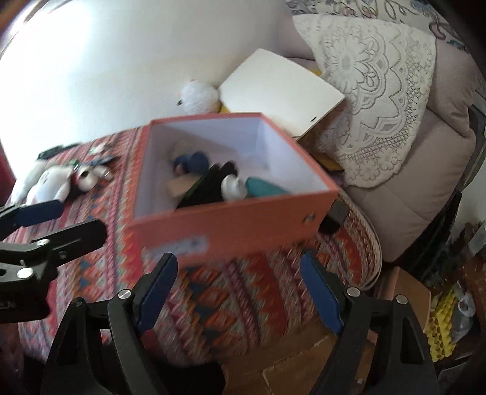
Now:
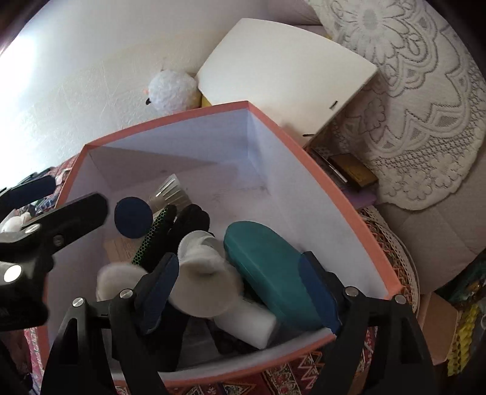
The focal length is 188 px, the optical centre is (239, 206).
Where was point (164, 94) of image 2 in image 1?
[194, 100]
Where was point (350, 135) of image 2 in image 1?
[326, 141]
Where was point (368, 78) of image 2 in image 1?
[338, 103]
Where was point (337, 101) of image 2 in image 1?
[316, 117]
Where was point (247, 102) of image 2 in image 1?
[260, 113]
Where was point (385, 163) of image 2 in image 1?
[348, 158]
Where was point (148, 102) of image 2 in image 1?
[179, 103]
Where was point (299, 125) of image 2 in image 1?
[291, 131]
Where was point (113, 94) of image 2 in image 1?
[148, 91]
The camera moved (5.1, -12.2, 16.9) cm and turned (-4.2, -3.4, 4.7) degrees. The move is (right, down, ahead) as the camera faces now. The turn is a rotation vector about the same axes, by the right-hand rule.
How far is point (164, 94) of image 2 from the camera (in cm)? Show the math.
Match in image 1: (194, 100)
Lens distortion: too large to triangulate
Depth by eye ~ 49.9 cm
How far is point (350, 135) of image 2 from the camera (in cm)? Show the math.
Match in image 1: (326, 141)
Lens distortion: too large to triangulate
Depth by eye ~ 34.9 cm
